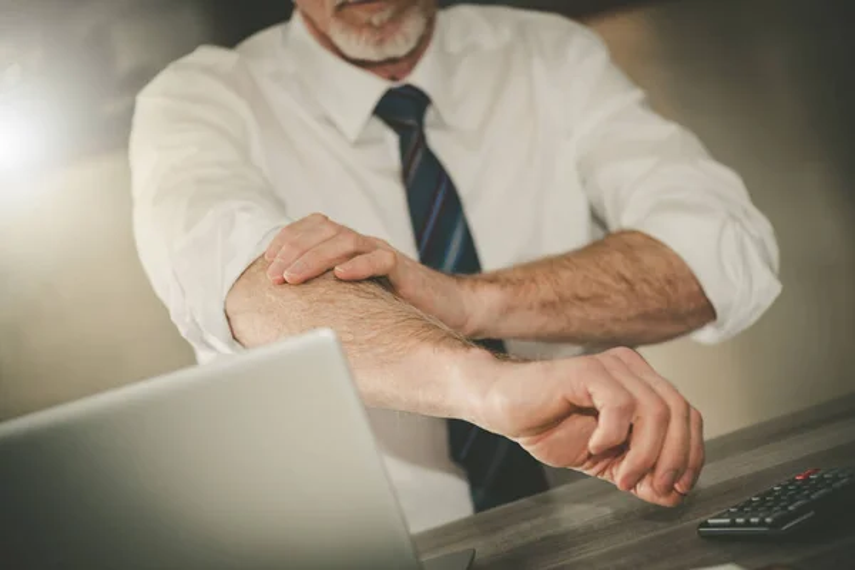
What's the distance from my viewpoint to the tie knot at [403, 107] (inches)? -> 53 in
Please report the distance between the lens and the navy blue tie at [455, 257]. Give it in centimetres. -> 131 cm
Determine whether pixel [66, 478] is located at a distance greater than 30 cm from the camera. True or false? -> true
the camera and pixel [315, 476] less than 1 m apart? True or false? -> true
